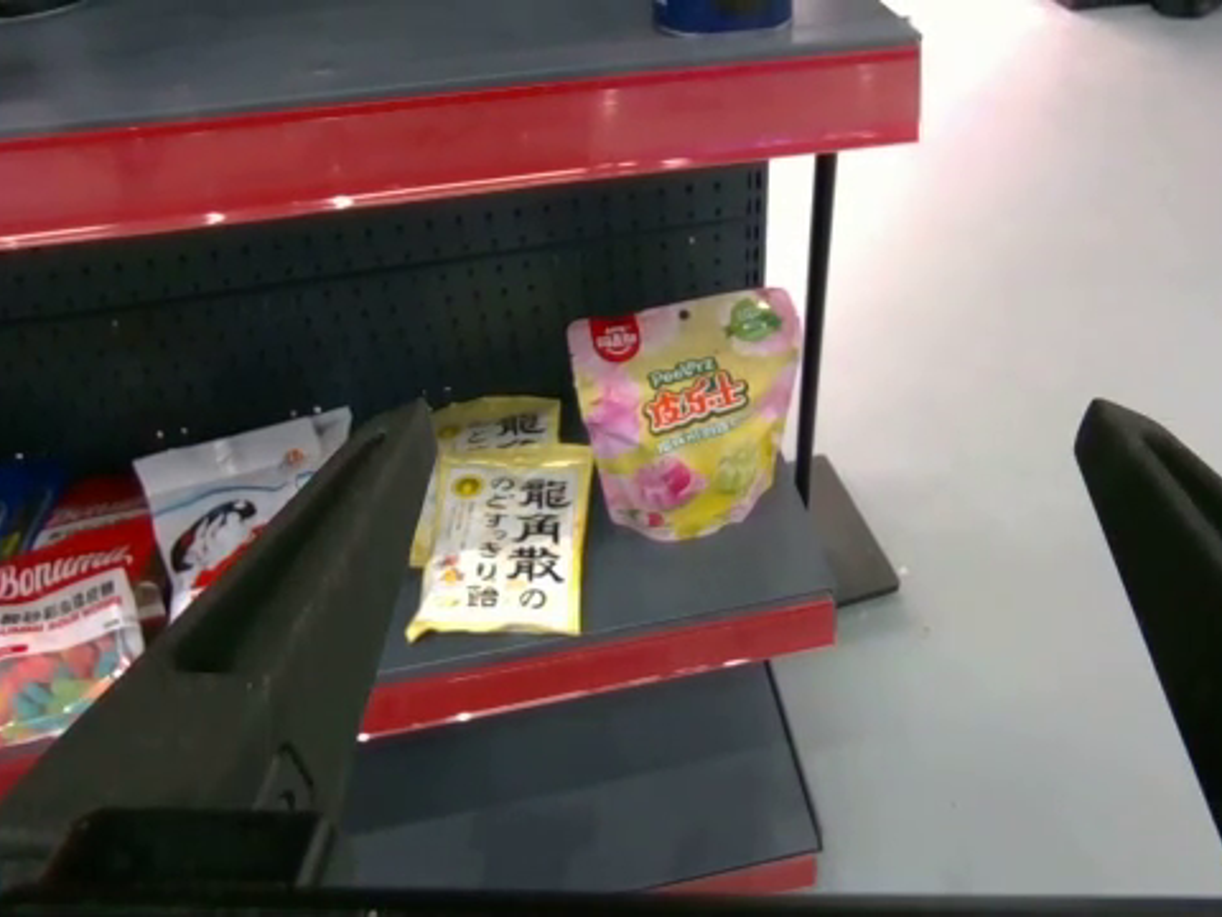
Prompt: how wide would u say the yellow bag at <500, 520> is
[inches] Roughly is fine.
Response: 5 inches

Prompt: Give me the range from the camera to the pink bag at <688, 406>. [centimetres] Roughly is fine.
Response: 63 centimetres

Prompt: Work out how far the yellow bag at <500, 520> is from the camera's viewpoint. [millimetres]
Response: 693 millimetres

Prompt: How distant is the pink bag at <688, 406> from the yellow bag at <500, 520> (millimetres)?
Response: 190 millimetres

